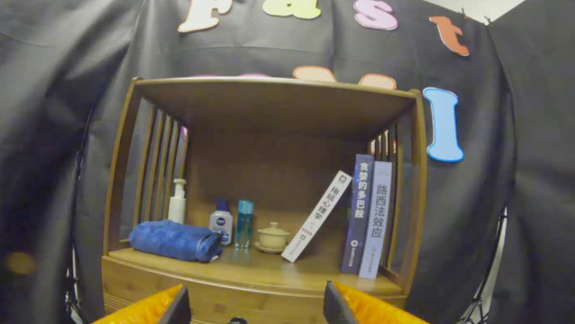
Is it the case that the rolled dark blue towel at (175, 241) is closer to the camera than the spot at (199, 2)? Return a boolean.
true

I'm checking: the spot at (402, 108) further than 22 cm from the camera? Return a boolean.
true

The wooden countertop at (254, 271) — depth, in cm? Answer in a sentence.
The range from the camera to the wooden countertop at (254, 271) is 44.4 cm.

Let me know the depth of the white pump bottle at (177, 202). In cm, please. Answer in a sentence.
The white pump bottle at (177, 202) has a depth from the camera of 63.8 cm.

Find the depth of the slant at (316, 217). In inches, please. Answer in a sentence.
Measured from the camera, the slant at (316, 217) is 21.7 in away.

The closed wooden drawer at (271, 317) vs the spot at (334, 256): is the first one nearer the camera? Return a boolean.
true

